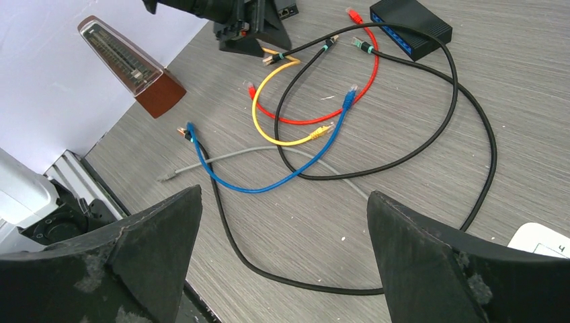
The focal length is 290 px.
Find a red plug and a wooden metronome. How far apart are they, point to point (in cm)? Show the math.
Red plug: at (355, 17), depth ≈ 55.2 cm
Wooden metronome: at (147, 80), depth ≈ 58.5 cm
Difference in the image plane ≈ 42.7 cm
Depth difference = 58.5 − 55.2 = 3.3 cm
Straight-line distance = √(difference in the image plane² + depth difference²) = √(42.7² + 3.3²) = 42.8 cm
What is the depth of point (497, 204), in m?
0.349
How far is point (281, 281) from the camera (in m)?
0.357
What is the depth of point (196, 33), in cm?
73.5
